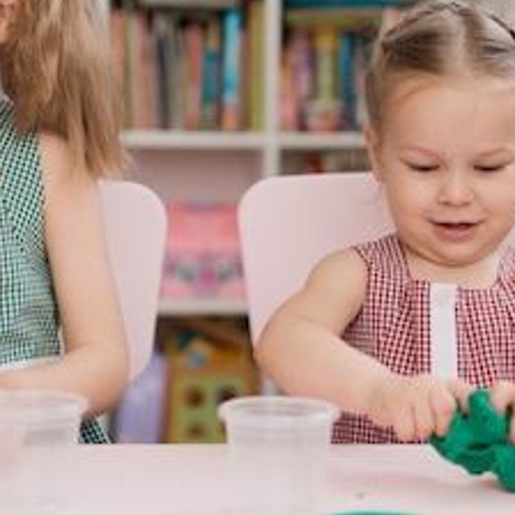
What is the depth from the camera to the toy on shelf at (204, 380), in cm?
350.0
